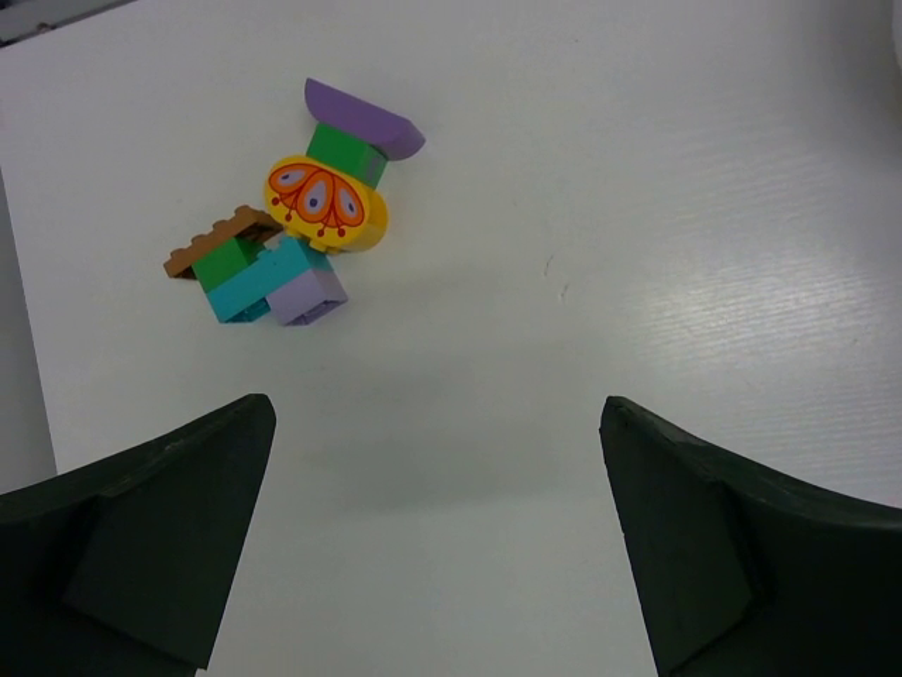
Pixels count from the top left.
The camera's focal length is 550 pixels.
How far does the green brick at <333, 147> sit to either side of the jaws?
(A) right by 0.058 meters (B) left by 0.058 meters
B
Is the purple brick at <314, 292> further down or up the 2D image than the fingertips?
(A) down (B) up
B
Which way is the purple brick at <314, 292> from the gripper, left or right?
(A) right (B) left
B
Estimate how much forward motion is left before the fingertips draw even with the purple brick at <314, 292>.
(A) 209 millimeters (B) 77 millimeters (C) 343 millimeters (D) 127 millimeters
D
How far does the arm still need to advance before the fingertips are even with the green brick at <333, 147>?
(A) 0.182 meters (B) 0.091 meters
A
